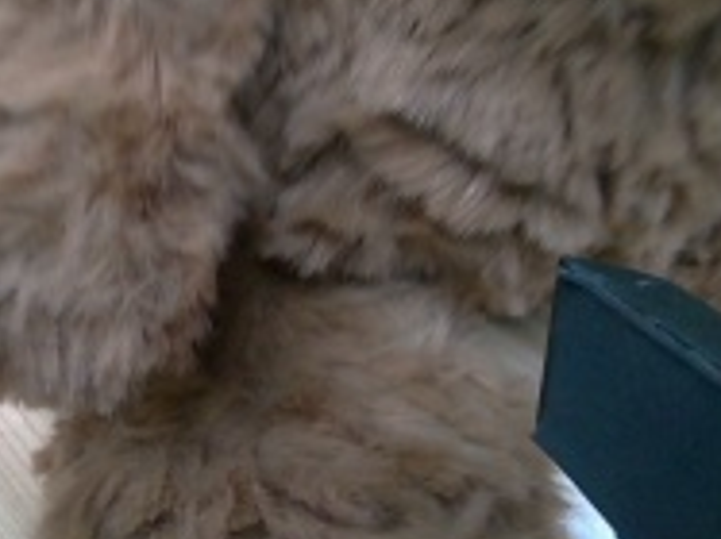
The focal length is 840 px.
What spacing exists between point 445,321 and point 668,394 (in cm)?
5.1

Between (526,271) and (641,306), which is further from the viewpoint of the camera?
(526,271)

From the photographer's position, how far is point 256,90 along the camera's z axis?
10.9cm

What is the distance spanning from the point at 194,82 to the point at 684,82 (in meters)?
0.065

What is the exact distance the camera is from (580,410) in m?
0.095

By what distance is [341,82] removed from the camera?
11.1cm

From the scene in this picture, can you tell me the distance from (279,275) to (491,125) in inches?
1.51

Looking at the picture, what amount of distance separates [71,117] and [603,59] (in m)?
0.067

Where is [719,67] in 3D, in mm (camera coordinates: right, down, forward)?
(45, -26, 119)

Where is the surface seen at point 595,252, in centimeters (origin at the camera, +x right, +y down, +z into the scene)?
(3.3, -0.3, 13.0)

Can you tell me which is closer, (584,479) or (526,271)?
(584,479)

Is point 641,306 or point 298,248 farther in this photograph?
point 298,248

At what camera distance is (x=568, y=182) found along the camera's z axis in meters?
0.120

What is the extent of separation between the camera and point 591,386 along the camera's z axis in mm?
93

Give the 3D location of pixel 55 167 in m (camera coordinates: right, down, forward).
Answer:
(-0.036, -0.012, 0.094)

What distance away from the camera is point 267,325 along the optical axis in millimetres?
127

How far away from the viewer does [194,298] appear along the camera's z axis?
0.102 meters

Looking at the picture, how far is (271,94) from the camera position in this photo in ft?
0.364

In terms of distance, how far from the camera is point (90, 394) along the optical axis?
0.337 feet

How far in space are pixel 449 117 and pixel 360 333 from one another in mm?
35

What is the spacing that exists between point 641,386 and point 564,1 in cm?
5.0
